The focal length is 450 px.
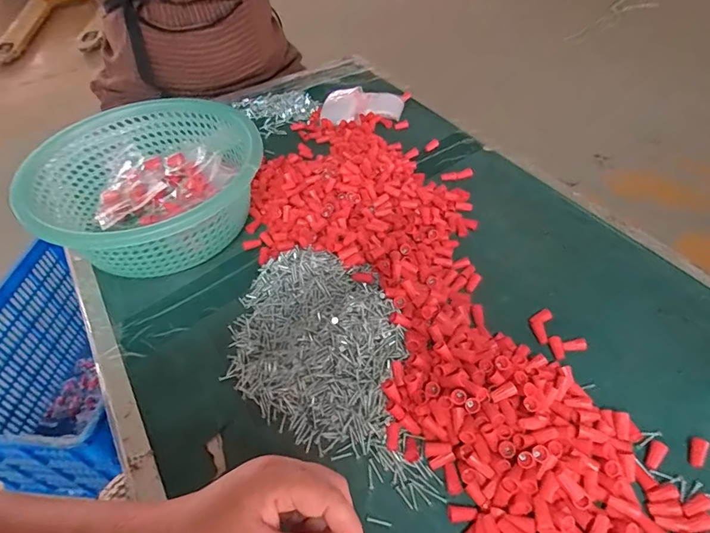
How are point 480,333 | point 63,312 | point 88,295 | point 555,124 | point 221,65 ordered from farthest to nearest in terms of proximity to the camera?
point 555,124, point 63,312, point 221,65, point 88,295, point 480,333

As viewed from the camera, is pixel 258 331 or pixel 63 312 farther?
pixel 63 312

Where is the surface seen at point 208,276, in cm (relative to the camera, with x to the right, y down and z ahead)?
(-17.6, 1.2, 54.4)

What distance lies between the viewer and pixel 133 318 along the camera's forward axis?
19.99 inches

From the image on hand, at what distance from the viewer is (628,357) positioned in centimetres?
44.1

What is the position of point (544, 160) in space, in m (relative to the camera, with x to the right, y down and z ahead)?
(0.930, -0.518, 2.227)

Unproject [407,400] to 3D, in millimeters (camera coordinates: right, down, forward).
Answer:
(46, 118, 401)

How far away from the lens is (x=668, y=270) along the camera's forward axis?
1.682 ft

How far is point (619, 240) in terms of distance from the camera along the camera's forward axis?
0.550 metres

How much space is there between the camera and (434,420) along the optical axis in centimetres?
38.7

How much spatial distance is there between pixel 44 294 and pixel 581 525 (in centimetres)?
146.5

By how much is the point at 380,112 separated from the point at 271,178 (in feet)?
0.817

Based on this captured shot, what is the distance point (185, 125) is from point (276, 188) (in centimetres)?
17.0

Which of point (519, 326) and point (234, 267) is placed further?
point (234, 267)

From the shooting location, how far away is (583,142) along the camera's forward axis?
2.166m

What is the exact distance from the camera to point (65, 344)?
1405 mm

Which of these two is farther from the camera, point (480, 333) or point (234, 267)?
point (234, 267)

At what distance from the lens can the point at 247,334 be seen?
18.81 inches

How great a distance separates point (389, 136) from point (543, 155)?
5.636ft

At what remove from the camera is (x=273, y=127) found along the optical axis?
2.514 feet

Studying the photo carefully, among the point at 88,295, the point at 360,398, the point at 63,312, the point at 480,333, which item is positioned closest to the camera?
the point at 360,398

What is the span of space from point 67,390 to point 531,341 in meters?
1.415

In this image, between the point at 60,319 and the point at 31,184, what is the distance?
3.381 ft
